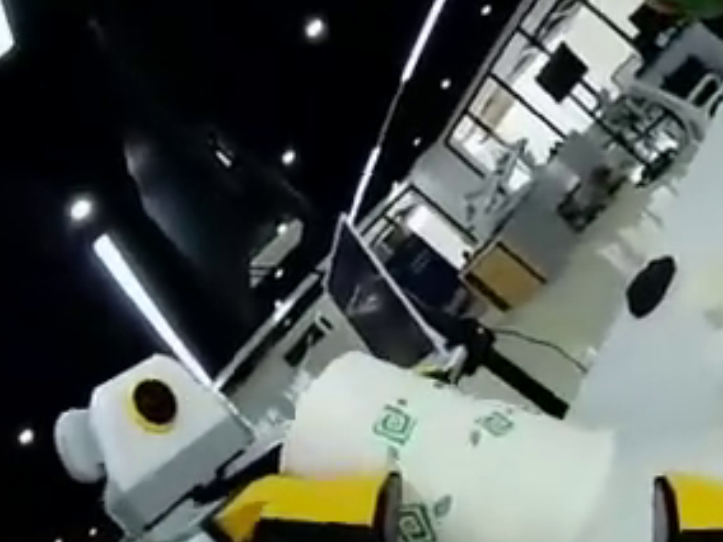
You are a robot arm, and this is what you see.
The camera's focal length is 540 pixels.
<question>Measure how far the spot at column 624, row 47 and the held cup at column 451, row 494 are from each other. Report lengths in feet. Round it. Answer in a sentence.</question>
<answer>The spot at column 624, row 47 and the held cup at column 451, row 494 are 19 feet apart.</answer>
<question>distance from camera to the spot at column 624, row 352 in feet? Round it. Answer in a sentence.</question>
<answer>From the lens, the spot at column 624, row 352 is about 2 feet away.</answer>
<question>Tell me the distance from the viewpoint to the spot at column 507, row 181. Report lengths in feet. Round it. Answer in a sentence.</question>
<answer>The spot at column 507, row 181 has a depth from the camera of 18 feet.</answer>
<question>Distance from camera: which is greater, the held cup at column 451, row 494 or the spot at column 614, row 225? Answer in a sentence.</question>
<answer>Of the held cup at column 451, row 494 and the spot at column 614, row 225, the one farther from the camera is the spot at column 614, row 225.</answer>
